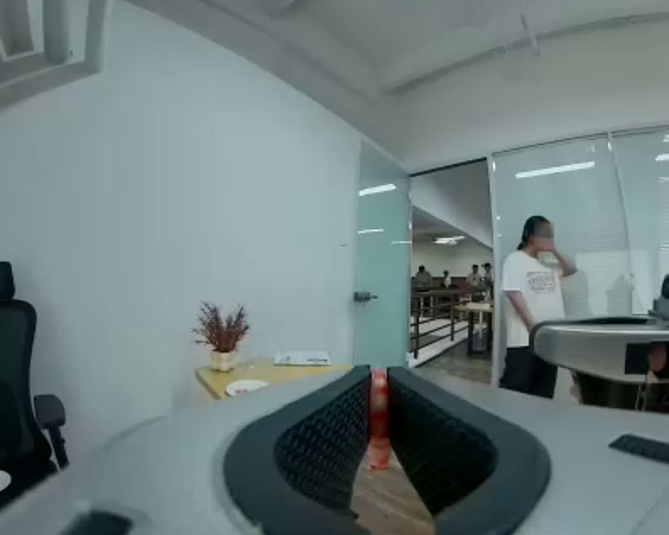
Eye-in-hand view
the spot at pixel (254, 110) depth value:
56.8 in
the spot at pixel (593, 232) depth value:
52.3 in
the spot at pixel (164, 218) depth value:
45.6 in
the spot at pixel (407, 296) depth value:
98.2 in
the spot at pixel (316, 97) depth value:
77.5 in
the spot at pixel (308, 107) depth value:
68.0 in
